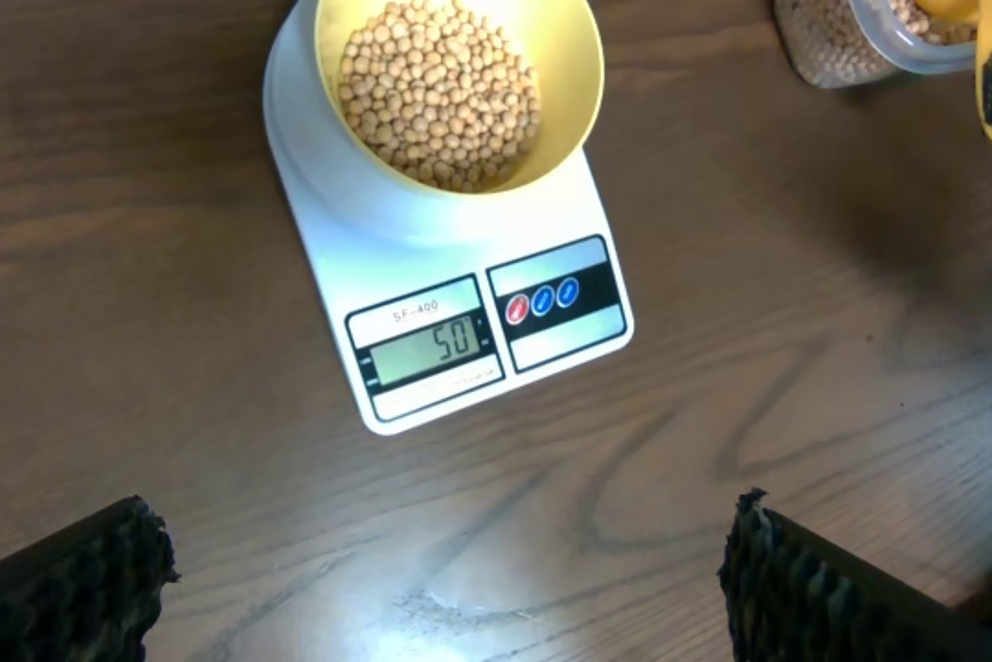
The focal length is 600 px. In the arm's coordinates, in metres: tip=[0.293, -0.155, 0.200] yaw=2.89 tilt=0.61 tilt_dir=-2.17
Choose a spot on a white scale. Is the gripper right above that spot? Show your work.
White scale: at (473, 287)
Where the gripper would land: (349, 445)
Gap right in the picture ~ 0.056 m
Gap up in the picture ~ 0.077 m
Picture right, in the arm's axes = (cos(yaw), sin(yaw)) = (cos(2.89), sin(2.89)) = (-0.969, 0.249)
Picture up, in the arm's axes = (-sin(yaw), cos(yaw)) = (-0.249, -0.969)
Move = gap right * picture right + gap up * picture up = 0.056 * (-0.969, 0.249) + 0.077 * (-0.249, -0.969) = (-0.073, -0.061) m
Goal = tip + move = (0.293, -0.155) + (-0.073, -0.061) = (0.220, -0.216) m
Length of the move = sqrt((-0.073)**2 + (-0.061)**2) = 0.095 m
Lined up (within 0.02 m)? 0.095 >= 0.02, so no
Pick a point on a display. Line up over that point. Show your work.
Display: at (443, 342)
Where the gripper would land: (349, 445)
Gap right in the picture ~ 0.042 m
Gap up in the picture ~ 0.050 m
Picture right, in the arm's axes = (cos(yaw), sin(yaw)) = (cos(2.89), sin(2.89)) = (-0.969, 0.249)
Picture up, in the arm's axes = (-sin(yaw), cos(yaw)) = (-0.249, -0.969)
Move = gap right * picture right + gap up * picture up = 0.042 * (-0.969, 0.249) + 0.050 * (-0.249, -0.969) = (-0.053, -0.038) m
Goal = tip + move = (0.293, -0.155) + (-0.053, -0.038) = (0.240, -0.193) m
Length of the move = sqrt((-0.053)**2 + (-0.038)**2) = 0.065 m
Lined up before the move (within 0.02 m)? 0.065 >= 0.02, so no
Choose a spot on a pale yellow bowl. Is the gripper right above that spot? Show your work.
Pale yellow bowl: at (553, 57)
Where the gripper would land: (349, 445)
Gap right in the picture ~ 0.081 m
Gap up in the picture ~ 0.178 m
Picture right, in the arm's axes = (cos(yaw), sin(yaw)) = (cos(2.89), sin(2.89)) = (-0.969, 0.249)
Picture up, in the arm's axes = (-sin(yaw), cos(yaw)) = (-0.249, -0.969)
Move = gap right * picture right + gap up * picture up = 0.081 * (-0.969, 0.249) + 0.178 * (-0.249, -0.969) = (-0.123, -0.152) m
Goal = tip + move = (0.293, -0.155) + (-0.123, -0.152) = (0.170, -0.307) m
Length of the move = sqrt((-0.123)**2 + (-0.152)**2) = 0.196 m
Lined up (within 0.02 m)? 0.196 >= 0.02, so no
